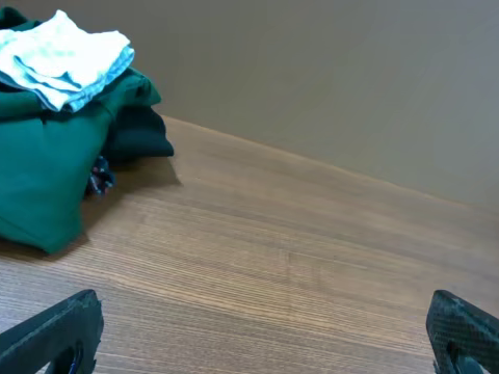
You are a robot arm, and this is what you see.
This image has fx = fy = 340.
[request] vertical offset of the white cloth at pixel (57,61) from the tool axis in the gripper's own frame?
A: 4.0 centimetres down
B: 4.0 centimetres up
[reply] B
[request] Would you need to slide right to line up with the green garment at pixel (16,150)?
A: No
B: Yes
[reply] A
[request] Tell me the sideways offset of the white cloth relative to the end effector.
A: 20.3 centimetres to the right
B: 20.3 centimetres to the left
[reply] B
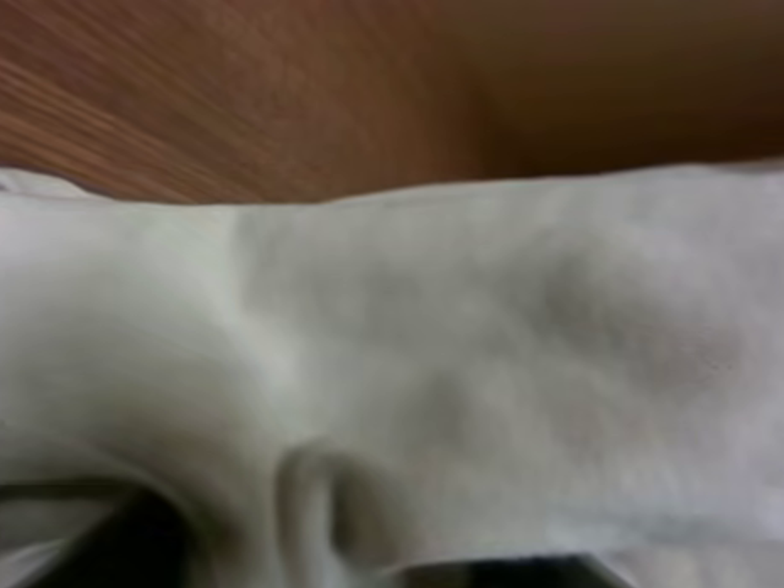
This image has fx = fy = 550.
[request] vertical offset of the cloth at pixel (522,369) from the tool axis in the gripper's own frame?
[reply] 0.8 centimetres up
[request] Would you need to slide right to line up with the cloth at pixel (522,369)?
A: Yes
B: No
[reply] A
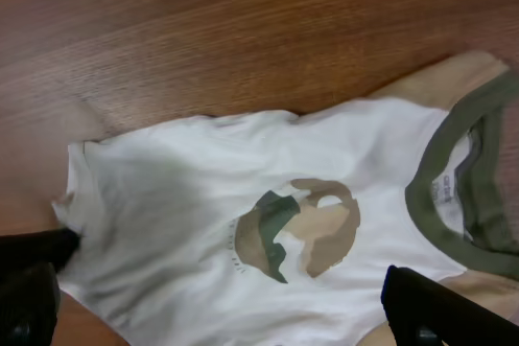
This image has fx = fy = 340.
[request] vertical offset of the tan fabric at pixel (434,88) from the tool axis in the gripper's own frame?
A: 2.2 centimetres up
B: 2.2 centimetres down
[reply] A
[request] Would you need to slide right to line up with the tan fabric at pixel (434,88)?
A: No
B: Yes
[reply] B
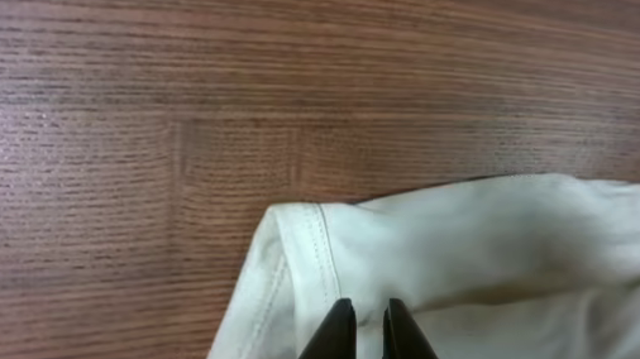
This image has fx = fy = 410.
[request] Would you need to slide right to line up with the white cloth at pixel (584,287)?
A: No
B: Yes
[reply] B
